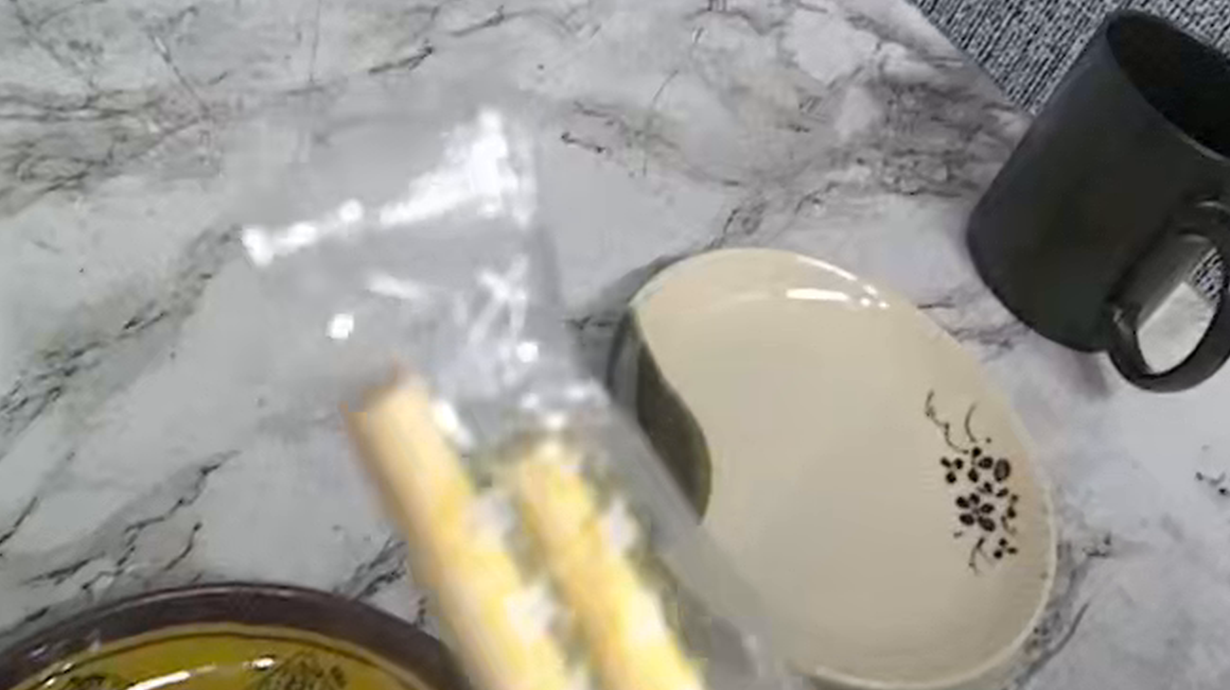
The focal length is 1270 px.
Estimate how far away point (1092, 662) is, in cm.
38.4
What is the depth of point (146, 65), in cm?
38.7
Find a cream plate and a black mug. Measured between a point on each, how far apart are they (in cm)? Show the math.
Cream plate: pixel (833, 431), depth ≈ 39.6 cm
Black mug: pixel (1149, 155), depth ≈ 42.7 cm
Difference across the image ≈ 13.7 cm
Depth difference = 42.7 − 39.6 = 3.1 cm
Total distance = √(difference across the image² + depth difference²) = √(13.7² + 3.1²) = 14.0 cm
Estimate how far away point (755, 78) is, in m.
0.512
